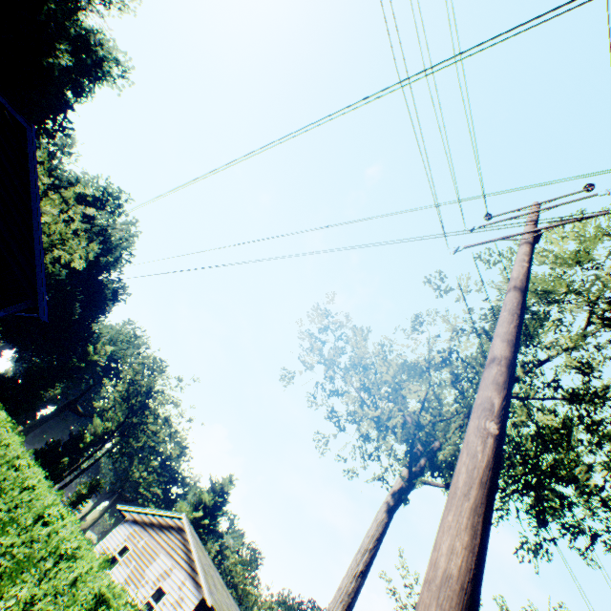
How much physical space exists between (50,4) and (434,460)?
174ft

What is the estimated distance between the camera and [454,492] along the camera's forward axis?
5.26 ft

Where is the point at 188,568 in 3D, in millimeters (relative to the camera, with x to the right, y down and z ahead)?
(-7130, 16035, 18625)

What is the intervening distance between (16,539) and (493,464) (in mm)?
13455

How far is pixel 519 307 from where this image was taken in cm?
316

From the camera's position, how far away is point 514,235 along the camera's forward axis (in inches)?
213

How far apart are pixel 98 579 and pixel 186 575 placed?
1436 cm

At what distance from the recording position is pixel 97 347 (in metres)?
75.9

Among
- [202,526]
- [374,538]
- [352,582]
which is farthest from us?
[202,526]

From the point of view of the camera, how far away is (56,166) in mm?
63625

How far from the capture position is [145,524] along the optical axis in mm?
22359

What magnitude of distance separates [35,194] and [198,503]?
6630 cm

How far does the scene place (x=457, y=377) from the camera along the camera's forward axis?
14.5 metres

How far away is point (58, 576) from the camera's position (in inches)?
301

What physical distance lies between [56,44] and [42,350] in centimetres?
4462

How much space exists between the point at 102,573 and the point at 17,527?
14.4 feet

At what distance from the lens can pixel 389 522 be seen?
33.0 ft

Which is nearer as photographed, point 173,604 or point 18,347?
point 173,604

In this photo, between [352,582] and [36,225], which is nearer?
[352,582]

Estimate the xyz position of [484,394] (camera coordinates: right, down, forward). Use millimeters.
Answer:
(1265, 631, 2158)

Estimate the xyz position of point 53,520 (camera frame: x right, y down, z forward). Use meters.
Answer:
(-8.52, 7.29, 10.34)

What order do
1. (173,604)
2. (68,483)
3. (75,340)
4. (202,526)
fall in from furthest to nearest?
(68,483), (202,526), (75,340), (173,604)

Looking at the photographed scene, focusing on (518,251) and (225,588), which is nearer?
(518,251)
